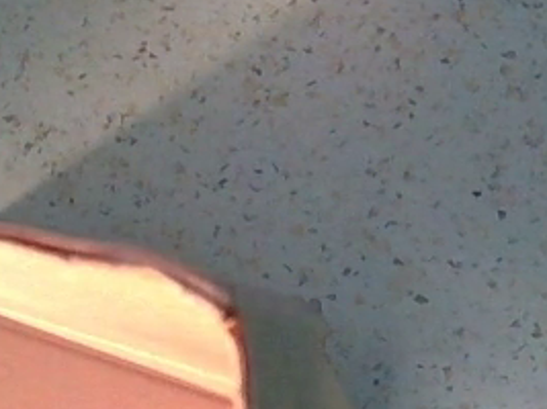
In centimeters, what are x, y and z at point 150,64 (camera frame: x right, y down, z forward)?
(-3.7, -4.2, 24.3)

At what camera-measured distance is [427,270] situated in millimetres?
213

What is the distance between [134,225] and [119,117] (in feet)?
0.110

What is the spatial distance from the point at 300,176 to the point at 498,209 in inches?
2.17

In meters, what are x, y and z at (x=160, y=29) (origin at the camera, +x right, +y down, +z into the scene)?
(-0.034, -0.053, 0.245)

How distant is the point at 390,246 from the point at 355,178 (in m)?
0.021

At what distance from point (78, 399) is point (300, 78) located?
10.9 centimetres

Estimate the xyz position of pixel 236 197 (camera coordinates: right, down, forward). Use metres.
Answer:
(-0.010, -0.002, 0.229)

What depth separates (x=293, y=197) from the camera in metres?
0.225

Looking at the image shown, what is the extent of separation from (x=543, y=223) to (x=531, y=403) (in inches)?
1.85

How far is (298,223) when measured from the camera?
0.223m

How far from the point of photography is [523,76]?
21.9 cm

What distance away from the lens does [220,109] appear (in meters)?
0.235

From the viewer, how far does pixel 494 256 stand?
8.29 inches

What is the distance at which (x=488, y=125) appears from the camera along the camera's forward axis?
0.218m

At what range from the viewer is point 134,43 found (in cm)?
24.5

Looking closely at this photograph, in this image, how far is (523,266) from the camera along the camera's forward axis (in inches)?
8.21

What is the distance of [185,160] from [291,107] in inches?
1.36
